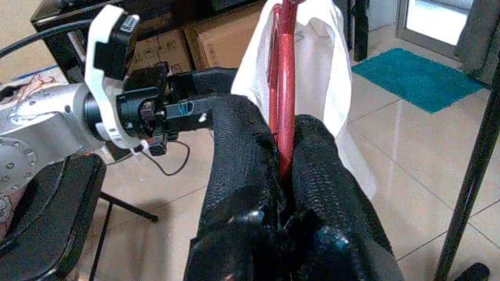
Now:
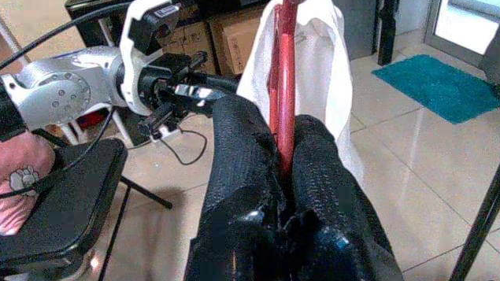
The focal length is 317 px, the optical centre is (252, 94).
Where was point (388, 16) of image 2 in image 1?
[360, 13]
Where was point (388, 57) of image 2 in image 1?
[364, 52]
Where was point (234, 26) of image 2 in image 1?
[209, 32]
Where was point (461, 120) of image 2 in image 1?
[437, 109]
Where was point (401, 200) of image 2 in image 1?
[386, 192]
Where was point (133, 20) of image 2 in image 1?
moved
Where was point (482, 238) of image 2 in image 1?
[465, 220]
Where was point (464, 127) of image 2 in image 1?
[441, 114]
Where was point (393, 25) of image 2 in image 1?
[365, 22]
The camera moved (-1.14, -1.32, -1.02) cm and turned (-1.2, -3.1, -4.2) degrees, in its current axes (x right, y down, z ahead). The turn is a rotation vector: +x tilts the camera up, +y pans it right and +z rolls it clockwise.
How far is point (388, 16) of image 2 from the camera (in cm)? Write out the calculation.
Match in image 1: (360, 13)
Lens distortion: small
With the camera's turn undone = (360, 13) rotated by (1.2, 3.1, 4.2) degrees = (386, 13)
Parallax in y = 13 - 16 = -3 px, too small to triangulate
Estimated depth ≈ 143.6 cm
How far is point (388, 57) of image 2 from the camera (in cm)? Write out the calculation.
Match in image 1: (364, 52)
Lens distortion: small
With the camera's turn undone = (364, 52) rotated by (1.2, 3.1, 4.2) degrees = (387, 53)
Parallax in y = 53 - 57 = -4 px, too small to triangulate
Estimated depth ≈ 151.1 cm
